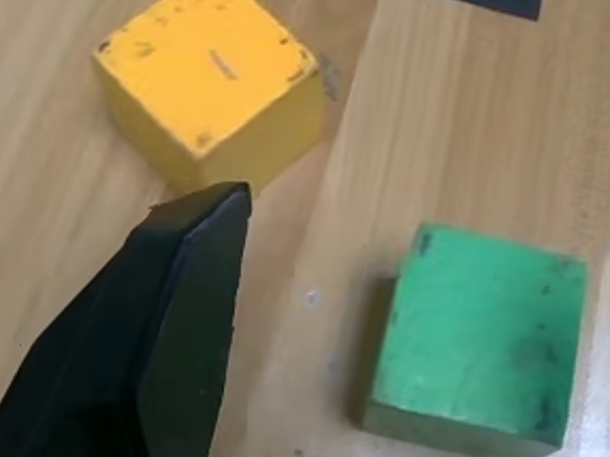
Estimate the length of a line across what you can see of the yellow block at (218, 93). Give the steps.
Physical size ≈ 5.2 cm
Endpoints: (148, 8), (282, 171)
Size in the image = √((282 - 148)² + (171 - 8)²) = 211 px
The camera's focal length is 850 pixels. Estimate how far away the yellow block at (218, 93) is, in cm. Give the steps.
Distance from the camera = focal length · physical size / size in the image = 850 · 5.2 / 211 = 20.9 cm
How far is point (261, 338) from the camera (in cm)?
20.5
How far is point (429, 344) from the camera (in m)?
0.170
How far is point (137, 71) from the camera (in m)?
0.191
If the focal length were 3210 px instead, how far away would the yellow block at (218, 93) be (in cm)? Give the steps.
Distance from the camera = focal length · physical size / size in the image = 3210 · 5.2 / 211 = 79.1 cm
